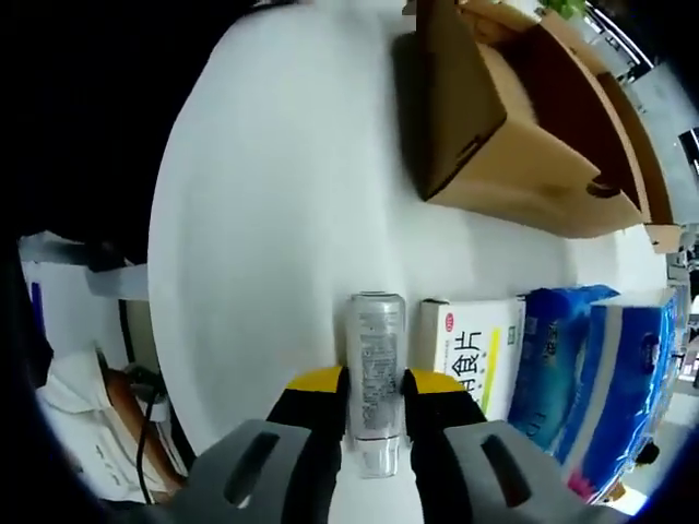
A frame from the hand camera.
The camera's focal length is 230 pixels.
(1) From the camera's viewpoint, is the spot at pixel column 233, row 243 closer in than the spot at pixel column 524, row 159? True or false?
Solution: False.
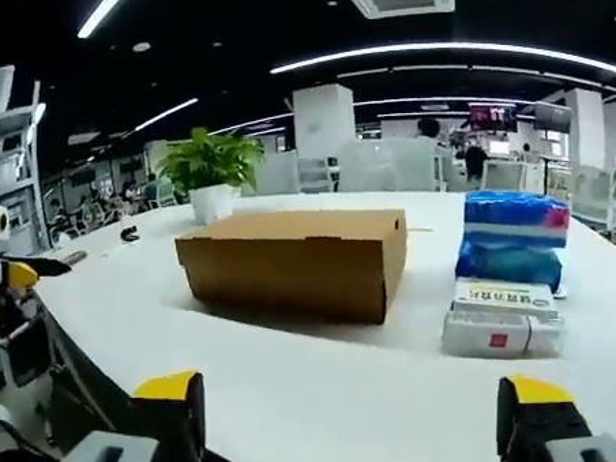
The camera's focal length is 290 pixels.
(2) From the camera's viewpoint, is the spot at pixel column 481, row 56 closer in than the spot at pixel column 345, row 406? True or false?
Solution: False.
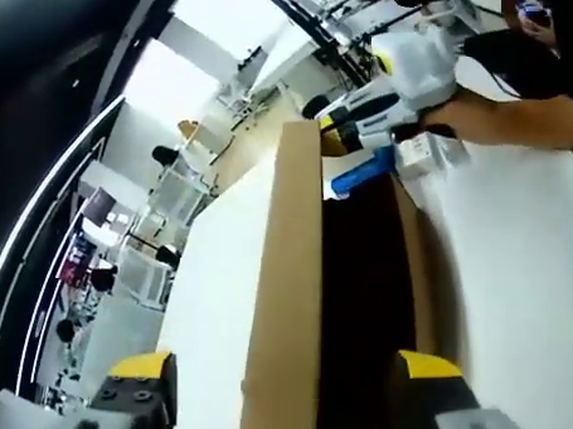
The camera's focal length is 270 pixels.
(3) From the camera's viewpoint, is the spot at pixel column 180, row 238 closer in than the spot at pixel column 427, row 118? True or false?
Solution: False.
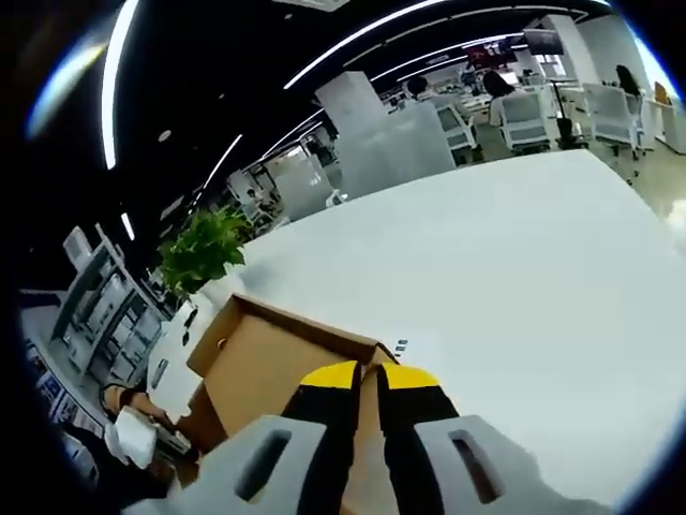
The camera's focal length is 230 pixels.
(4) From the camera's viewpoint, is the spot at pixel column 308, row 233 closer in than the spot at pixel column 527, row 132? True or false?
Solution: True.
